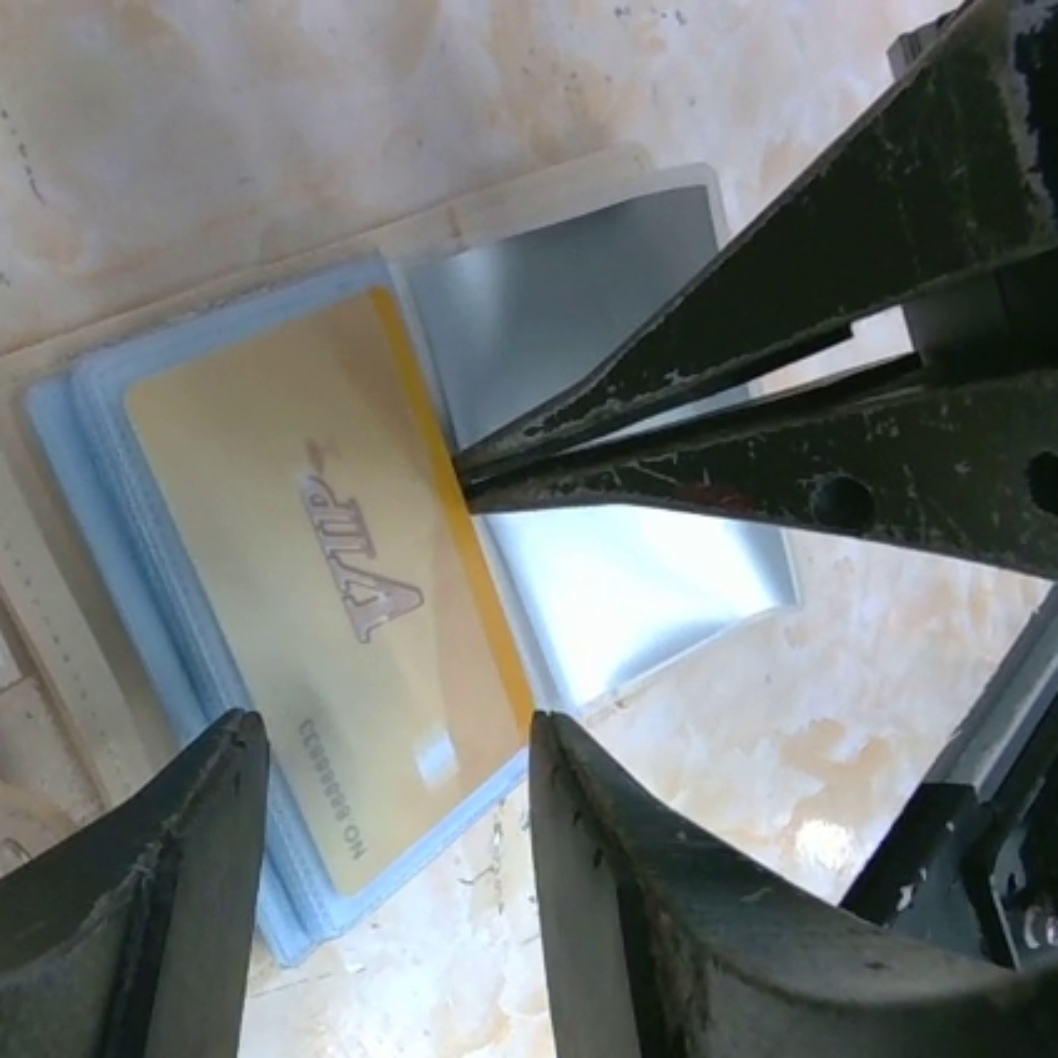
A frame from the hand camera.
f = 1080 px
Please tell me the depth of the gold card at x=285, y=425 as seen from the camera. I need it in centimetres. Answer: 16.4
